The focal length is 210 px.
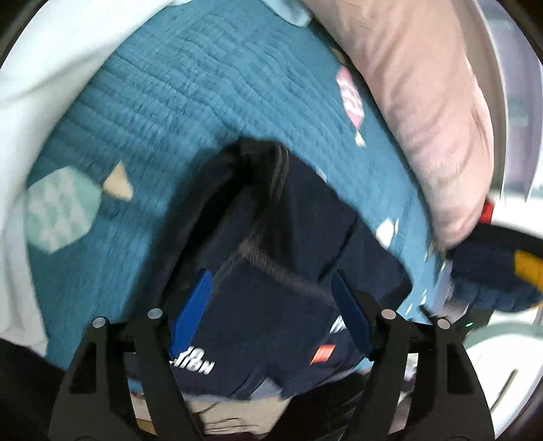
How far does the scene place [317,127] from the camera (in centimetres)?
24.1

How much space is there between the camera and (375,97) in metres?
0.290

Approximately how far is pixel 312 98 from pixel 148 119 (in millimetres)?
194

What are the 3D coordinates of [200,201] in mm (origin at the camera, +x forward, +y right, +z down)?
(159, -58, -15)

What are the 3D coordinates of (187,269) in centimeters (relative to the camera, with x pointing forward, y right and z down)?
(15.6, -6.9, 3.9)

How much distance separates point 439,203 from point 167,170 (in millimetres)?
594

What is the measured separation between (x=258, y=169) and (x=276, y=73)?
0.126 meters

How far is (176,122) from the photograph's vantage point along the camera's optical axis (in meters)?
0.148

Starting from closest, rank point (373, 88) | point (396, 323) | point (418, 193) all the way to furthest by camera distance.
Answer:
point (396, 323), point (373, 88), point (418, 193)

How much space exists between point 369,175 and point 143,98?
1.087 ft

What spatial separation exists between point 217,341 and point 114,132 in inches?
8.19

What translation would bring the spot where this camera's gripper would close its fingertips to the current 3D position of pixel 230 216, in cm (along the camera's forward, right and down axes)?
(3.5, -3.4, -3.8)

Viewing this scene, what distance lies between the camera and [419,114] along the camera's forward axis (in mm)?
252

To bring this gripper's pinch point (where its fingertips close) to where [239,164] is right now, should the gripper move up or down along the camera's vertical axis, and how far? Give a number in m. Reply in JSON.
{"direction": "up", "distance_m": 0.082}

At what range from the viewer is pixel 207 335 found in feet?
0.555

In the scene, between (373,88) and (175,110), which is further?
(373,88)

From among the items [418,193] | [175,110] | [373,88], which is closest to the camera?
[175,110]

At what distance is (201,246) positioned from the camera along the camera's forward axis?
0.159 m

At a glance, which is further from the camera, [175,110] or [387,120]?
[387,120]

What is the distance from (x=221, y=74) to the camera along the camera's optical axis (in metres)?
0.159

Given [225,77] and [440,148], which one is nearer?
[225,77]

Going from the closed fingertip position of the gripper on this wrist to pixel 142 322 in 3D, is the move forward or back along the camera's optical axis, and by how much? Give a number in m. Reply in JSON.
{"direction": "back", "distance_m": 0.070}

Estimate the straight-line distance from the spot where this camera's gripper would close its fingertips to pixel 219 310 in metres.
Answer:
0.080

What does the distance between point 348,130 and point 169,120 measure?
243 mm

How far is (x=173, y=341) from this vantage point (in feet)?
0.196

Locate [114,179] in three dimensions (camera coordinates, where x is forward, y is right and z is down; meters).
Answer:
(0.126, -0.124, -0.032)

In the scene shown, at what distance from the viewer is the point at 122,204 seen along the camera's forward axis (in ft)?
0.436
